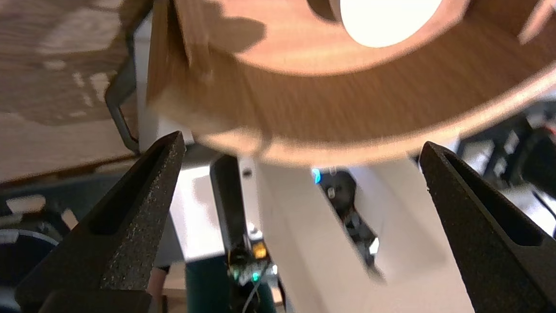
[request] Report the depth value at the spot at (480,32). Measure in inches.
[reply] 11.0 inches, roughly.
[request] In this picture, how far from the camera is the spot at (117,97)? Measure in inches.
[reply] I'd estimate 22.4 inches.
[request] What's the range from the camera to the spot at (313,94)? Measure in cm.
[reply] 28.7 centimetres.
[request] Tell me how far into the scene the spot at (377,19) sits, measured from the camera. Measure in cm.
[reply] 22.1 centimetres or so.
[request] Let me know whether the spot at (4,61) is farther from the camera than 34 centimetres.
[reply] yes
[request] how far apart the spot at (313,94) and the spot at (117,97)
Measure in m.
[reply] 0.434 metres or so.
